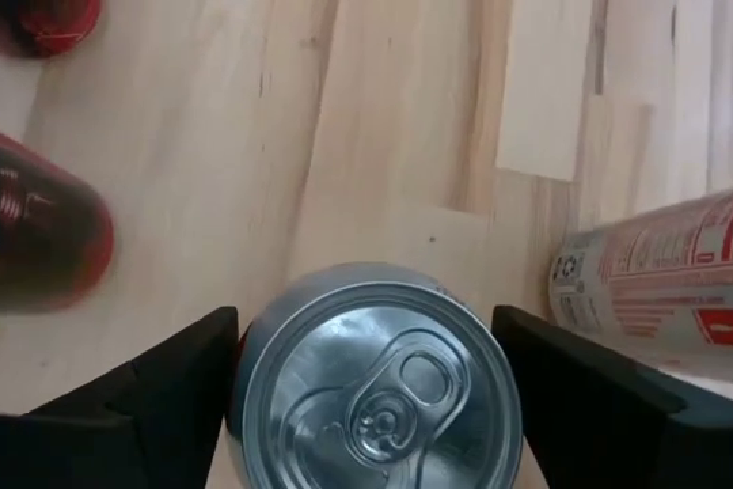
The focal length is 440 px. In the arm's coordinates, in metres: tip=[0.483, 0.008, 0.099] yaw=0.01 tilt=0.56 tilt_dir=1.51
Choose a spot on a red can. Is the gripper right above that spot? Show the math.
Red can: pixel (4, 224)
Spot straight below the gripper: (370, 322)
Offset right in the image: about -0.104 m
Offset up in the image: about 0.028 m
Image right, in the arm's axes = (cos(yaw), sin(yaw)) = (cos(0.01), sin(0.01)) = (1.000, 0.010)
Image up, in the arm's axes = (-sin(yaw), cos(yaw)) = (-0.010, 1.000)
Move = offset right * image right + offset up * image up = -0.104 * (1.000, 0.010) + 0.028 * (-0.010, 1.000) = (-0.104, 0.027) m
Goal = tip + move = (0.483, 0.008) + (-0.104, 0.027) = (0.379, 0.035) m
Distance to move = sqrt((-0.104)^2 + 0.027^2) = 0.107 m
Lined up (within 0.02 m)? 0.107 >= 0.02, so no
